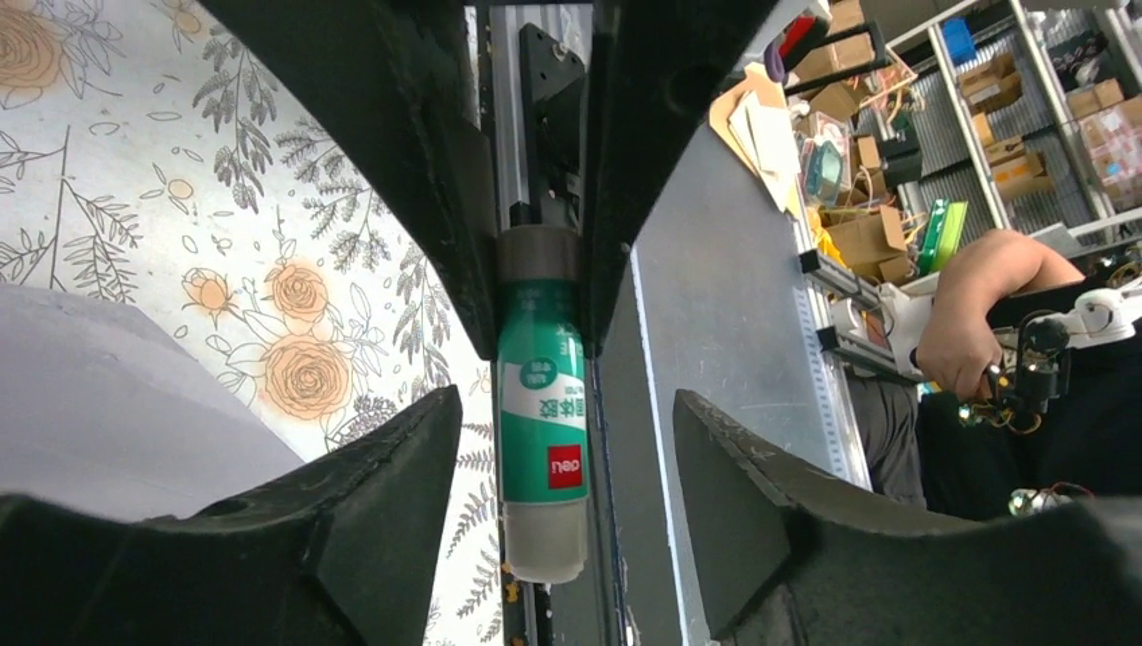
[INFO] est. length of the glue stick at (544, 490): 77 mm
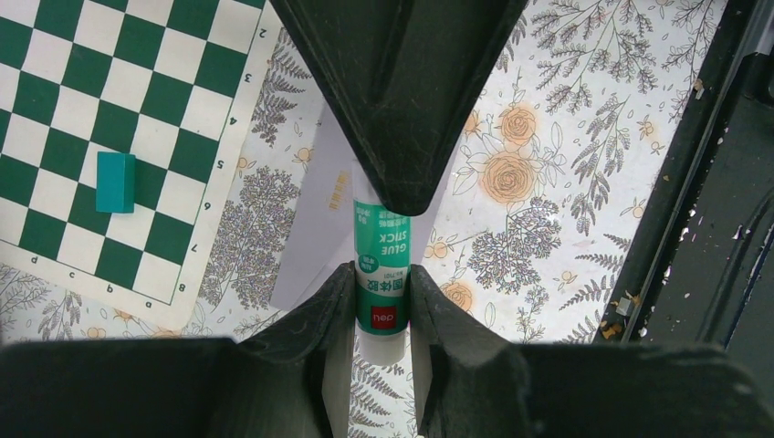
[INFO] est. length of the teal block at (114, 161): 49 mm
